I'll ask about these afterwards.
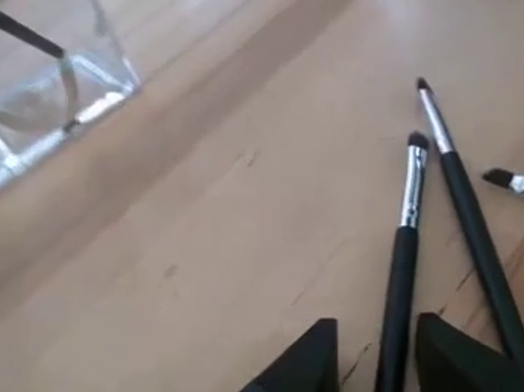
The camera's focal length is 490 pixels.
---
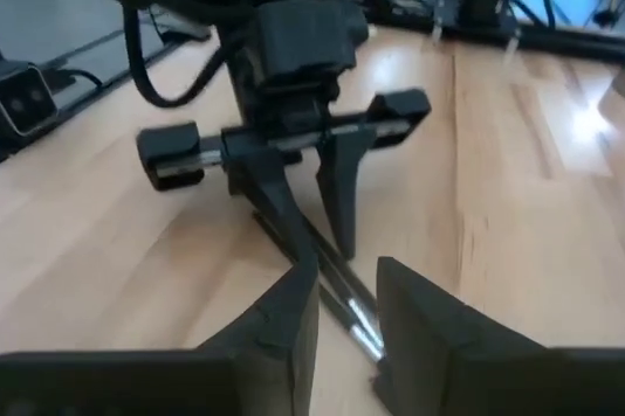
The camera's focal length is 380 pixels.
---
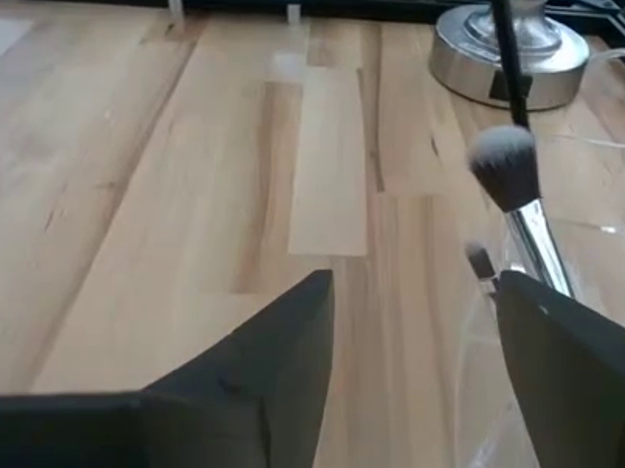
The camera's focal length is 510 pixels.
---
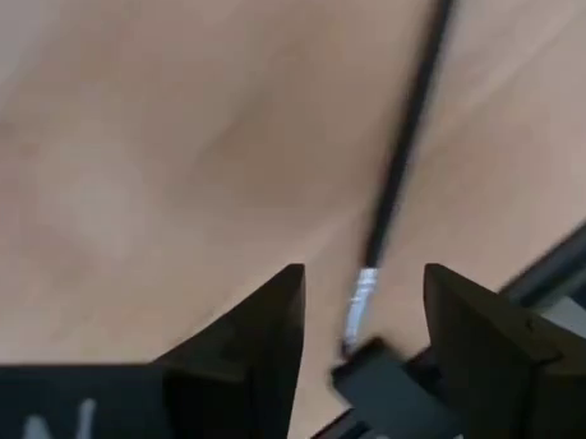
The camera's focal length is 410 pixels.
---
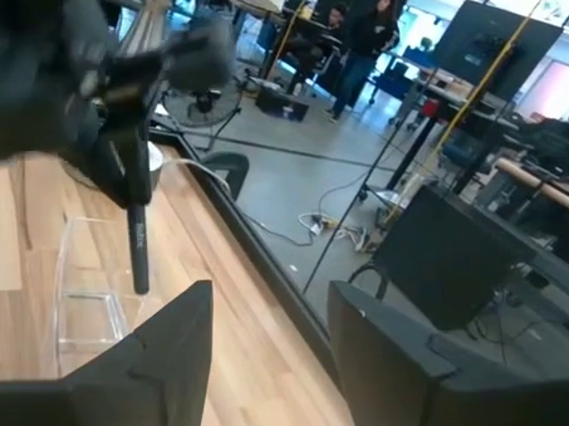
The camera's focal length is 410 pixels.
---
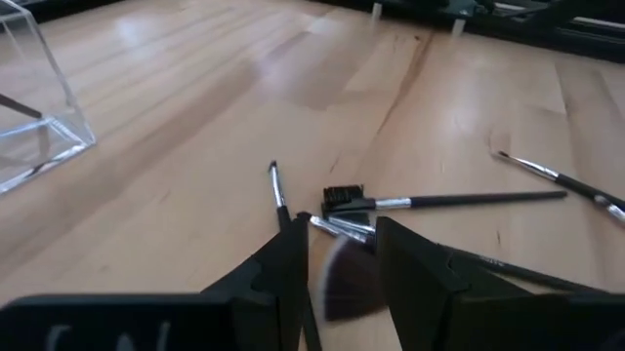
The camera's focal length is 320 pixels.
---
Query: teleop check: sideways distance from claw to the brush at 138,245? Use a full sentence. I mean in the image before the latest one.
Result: The left/right displacement of the brush at 138,245 relative to the tool tip is 77 millimeters to the left.
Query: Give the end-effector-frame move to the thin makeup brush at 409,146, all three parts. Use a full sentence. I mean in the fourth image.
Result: Getting the fingertips onto the thin makeup brush at 409,146 requires moving 15 millimeters to the right, 30 millimeters up and 35 millimeters forward.
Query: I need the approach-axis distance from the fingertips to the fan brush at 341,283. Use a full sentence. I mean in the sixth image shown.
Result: The gripper's remaining advance to be level with the fan brush at 341,283 is 22 millimeters.
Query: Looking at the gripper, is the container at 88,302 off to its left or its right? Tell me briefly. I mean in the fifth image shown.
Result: Measured against the claw, the container at 88,302 lies left.
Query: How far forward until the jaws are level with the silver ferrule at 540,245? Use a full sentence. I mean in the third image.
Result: Ignoring sideways offset, the silver ferrule at 540,245 is ahead of the fingertips along the gripper's axis by 57 millimeters.
